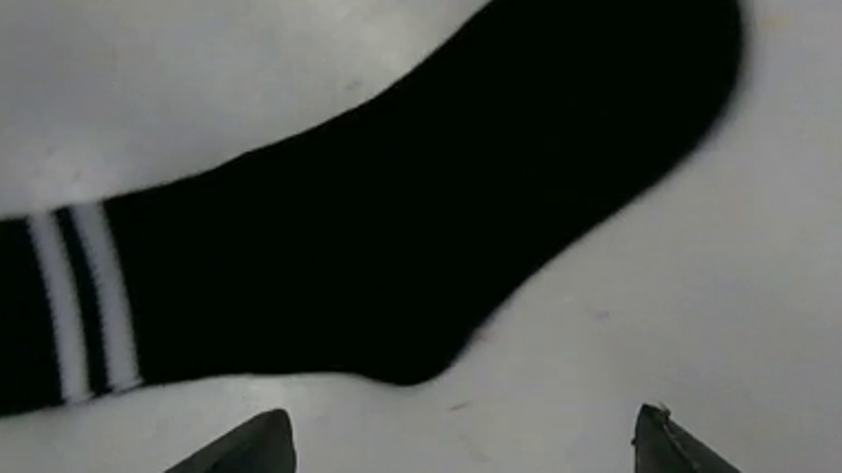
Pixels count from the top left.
To push the striped cuff off the nearer of the photo's left and right edges, which side of it do I poke, right or left?
right
If the sock seen at 352,245 tows the striped cuff behind it, which way is the pair heading in the image, right or left?
right
